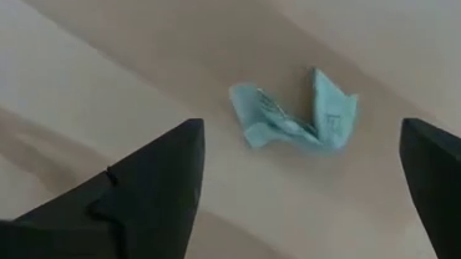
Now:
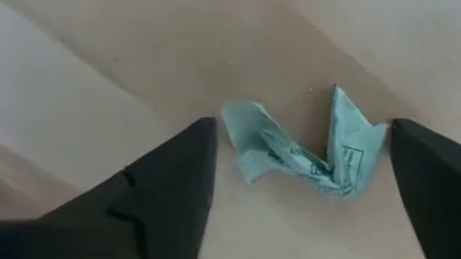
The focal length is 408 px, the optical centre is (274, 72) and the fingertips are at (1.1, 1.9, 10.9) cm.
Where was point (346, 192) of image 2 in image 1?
[328, 146]
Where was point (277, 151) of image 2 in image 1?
[273, 120]
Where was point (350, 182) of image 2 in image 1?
[330, 138]
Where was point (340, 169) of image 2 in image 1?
[324, 132]
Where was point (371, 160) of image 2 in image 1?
[348, 124]
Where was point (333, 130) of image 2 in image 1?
[316, 101]
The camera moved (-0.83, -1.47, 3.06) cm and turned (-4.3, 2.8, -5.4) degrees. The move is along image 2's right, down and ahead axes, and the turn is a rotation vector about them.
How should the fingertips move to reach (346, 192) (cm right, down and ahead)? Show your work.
Same point in image 1: (328, 146)
Lens distortion: small
Without the rotation = (328, 146) rotated by (4.3, -2.8, 5.4) degrees = (302, 118)
Shift in y = 118 − 192 = -74 px
Pixels from centre = 118 − 72 = 46 px
Depth = (focal length × move down − pixels from centre × move ahead) / shift = (408 × (-1.47) − 46 × 3.06) / (-74) = (-599.76 − 140.76) / (-74) = -740.52 / (-74) = 10.0 cm
Right of the camera = (x − centre x) × depth / focal length = (346 − 274) × 10.0 / 408 = 1.8 cm
Down from the camera = (y − centre y) × depth / focal length = (192 − 72) × 10.0 / 408 = 2.9 cm
Offset = (right, down, depth) − fingertips = (1.8, 2.9, 10.0) − (1.1, 1.9, 10.9) = (0.7, 1.0, -0.9) cm
If I closed now, would that point be between the fingertips? yes
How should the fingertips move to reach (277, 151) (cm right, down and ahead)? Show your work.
Same point in image 1: (273, 120)
Lens distortion: small
Without the rotation = (273, 120) rotated by (4.3, -2.8, 5.4) degrees = (250, 88)
Shift in y = 88 − 151 = -63 px
Pixels from centre = 88 − 72 = 16 px
Depth = (focal length × move down − pixels from centre × move ahead) / shift = (408 × (-1.47) − 16 × 3.06) / (-63) = (-599.76 − 48.96) / (-63) = -648.72 / (-63) = 10.3 cm
Right of the camera = (x − centre x) × depth / focal length = (277 − 274) × 10.3 / 408 = 0.1 cm
Down from the camera = (y − centre y) × depth / focal length = (151 − 72) × 10.3 / 408 = 2.0 cm
Offset = (right, down, depth) − fingertips = (0.1, 2.0, 10.3) − (1.1, 1.9, 10.9) = (-1.0, 0.1, -0.6) cm
If I closed now, would that point be between the fingertips? yes
